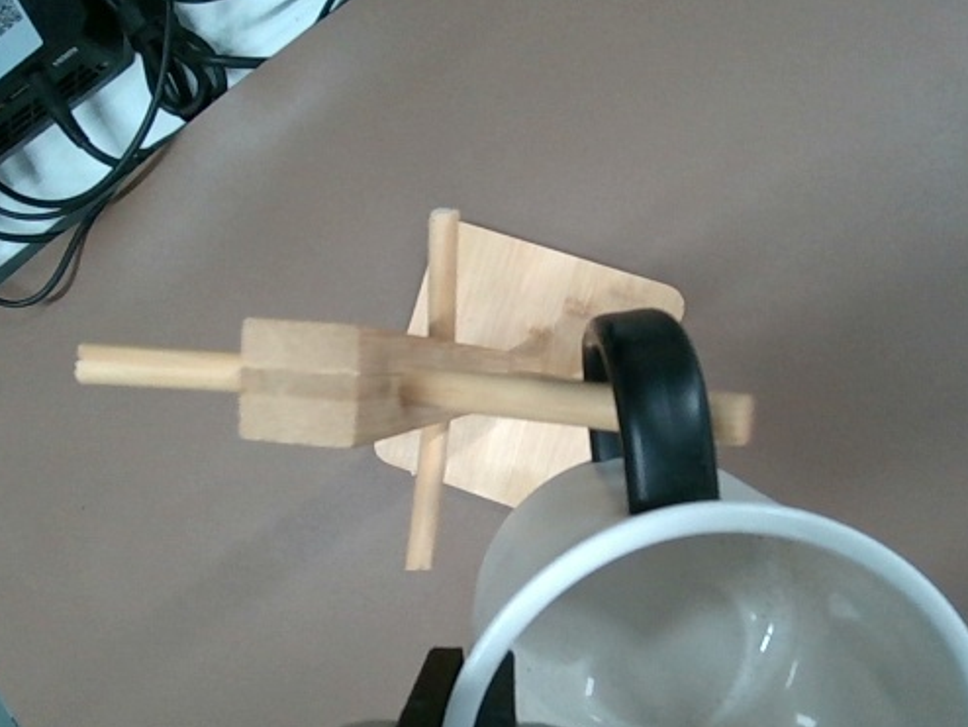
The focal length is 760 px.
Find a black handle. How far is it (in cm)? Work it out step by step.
Position in the image: (657, 408)
Edge pixels: (628, 312), (676, 504)
Size in the image = √((676 − 628)² + (504 − 312)²) = 198 px
Real size ≈ 3.6 cm
Depth = focal length × real size ÷ size in the image = 760 × 3.6 ÷ 198 = 13.8 cm
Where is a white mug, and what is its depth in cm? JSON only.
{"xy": [743, 718], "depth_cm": 18.8}
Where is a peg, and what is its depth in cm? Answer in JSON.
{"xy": [555, 400], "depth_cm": 16.4}
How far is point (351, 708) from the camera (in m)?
0.53
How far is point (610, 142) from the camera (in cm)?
46.9
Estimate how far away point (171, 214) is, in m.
0.52
